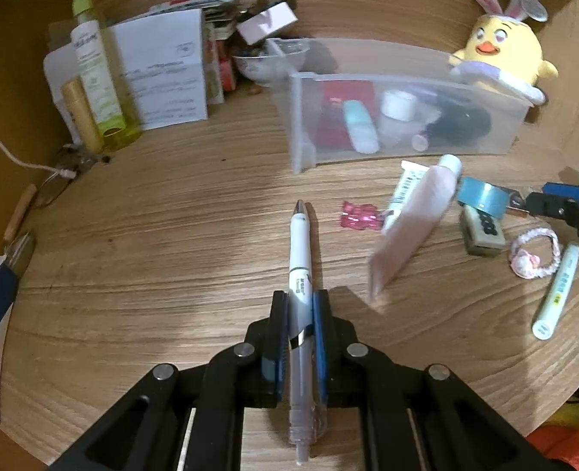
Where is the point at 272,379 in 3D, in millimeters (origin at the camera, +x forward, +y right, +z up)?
(68, -5, -41)

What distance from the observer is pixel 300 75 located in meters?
0.14

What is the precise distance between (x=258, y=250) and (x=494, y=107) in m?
0.24

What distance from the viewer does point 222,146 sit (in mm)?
230

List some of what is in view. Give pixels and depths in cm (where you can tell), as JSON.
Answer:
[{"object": "clear plastic bin", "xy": [388, 79]}, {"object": "white pen", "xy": [300, 255], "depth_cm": 13.9}, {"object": "bowl", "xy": [268, 64]}]

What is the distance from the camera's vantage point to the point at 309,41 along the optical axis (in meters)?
0.24

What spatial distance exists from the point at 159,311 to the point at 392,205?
0.520 ft

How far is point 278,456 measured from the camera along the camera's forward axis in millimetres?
85

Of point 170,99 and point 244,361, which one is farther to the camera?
point 170,99

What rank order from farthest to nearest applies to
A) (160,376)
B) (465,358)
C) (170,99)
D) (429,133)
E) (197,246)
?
(170,99), (429,133), (197,246), (465,358), (160,376)

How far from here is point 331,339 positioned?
83 mm

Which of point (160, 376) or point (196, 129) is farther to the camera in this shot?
point (196, 129)

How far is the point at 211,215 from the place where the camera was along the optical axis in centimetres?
17.5

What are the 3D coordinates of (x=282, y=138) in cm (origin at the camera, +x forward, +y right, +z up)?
(23.2, -0.7, 8.8)

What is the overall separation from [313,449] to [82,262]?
192 mm

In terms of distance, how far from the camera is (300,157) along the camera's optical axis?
0.19m

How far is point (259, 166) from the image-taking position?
20.6 centimetres

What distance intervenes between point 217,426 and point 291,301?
7.8 cm
